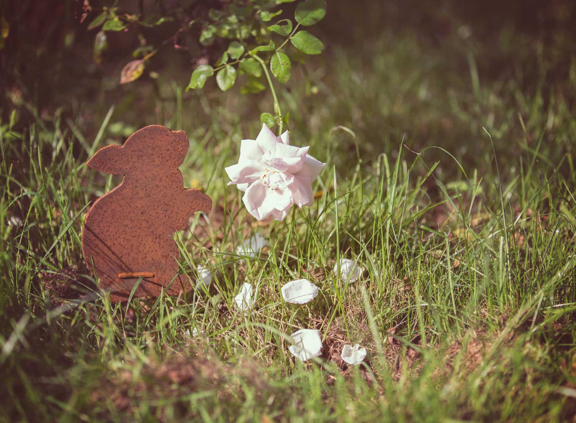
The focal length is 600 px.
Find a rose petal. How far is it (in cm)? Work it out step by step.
Pixel: (265, 200)
Edges: (242, 200), (291, 200)
Size in the image = 291 - 242 = 49 px
Physical size ≈ 4.1 cm
Depth = focal length × physical size / size in the image = 600 × 4.1 / 49 = 50.2 cm
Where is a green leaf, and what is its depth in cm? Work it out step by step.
Pixel: (307, 42)
Edges: (292, 36), (323, 49)
Size in the image = √((323 - 292)² + (49 - 36)²) = 34 px
Physical size ≈ 2.9 cm
Depth = focal length × physical size / size in the image = 600 × 2.9 / 34 = 51.2 cm
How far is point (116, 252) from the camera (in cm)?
51.2
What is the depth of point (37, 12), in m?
0.674
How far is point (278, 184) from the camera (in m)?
0.476
